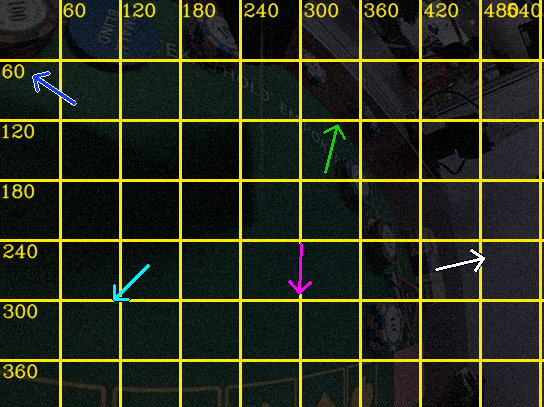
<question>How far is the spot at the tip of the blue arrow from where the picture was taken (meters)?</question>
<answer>approximately 0.077 meters</answer>
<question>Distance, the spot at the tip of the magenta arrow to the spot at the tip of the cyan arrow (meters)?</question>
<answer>approximately 0.093 meters</answer>
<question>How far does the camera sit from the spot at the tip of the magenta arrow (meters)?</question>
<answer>approximately 0.145 meters</answer>
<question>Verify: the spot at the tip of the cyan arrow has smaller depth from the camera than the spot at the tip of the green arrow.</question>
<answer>yes</answer>
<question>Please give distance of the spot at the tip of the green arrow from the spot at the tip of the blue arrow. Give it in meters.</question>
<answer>approximately 0.227 meters</answer>
